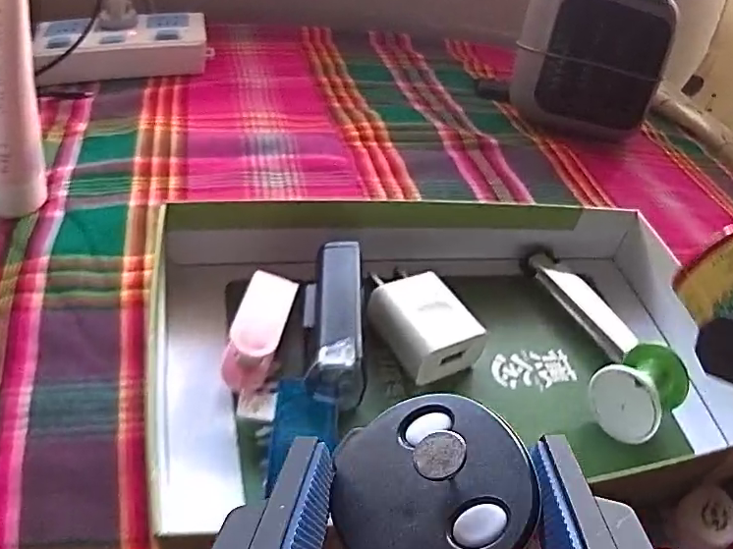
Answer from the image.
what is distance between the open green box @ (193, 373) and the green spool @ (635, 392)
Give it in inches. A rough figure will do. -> 7
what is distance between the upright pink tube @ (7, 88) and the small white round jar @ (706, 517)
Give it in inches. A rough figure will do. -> 13
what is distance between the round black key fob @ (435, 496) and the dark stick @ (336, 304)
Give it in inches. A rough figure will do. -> 5
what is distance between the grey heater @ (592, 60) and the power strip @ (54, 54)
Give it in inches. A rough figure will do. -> 15
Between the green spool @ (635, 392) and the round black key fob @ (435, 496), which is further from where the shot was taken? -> green spool
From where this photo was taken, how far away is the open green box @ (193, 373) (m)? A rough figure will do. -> 0.22
